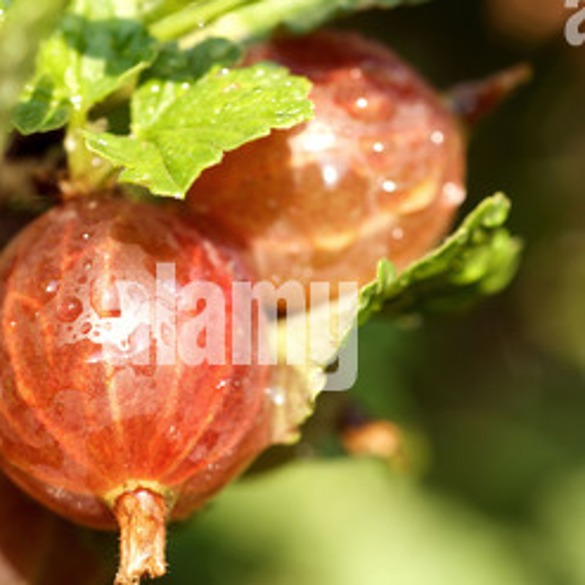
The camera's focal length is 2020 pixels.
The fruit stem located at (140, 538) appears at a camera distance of 12.8 centimeters.
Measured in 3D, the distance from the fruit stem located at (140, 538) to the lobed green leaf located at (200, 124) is 2.7 centimeters.
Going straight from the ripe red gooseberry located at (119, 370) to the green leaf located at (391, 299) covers 2.5 centimeters.
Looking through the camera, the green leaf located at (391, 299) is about 14.4 centimeters away.
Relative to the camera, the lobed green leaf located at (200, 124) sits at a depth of 13.2 centimeters.
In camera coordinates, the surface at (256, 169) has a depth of 14.2 centimeters.
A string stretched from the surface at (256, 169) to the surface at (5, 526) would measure 3.4 centimeters.
